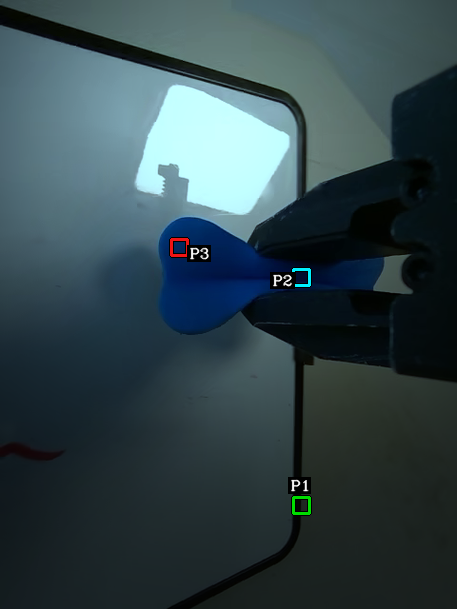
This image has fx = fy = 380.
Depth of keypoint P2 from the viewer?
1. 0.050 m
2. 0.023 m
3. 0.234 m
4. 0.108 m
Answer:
4.
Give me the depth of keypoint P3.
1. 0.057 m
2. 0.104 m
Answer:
2.
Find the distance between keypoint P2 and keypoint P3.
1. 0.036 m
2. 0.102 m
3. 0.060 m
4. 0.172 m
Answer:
1.
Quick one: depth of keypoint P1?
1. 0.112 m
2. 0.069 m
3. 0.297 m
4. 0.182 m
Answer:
4.
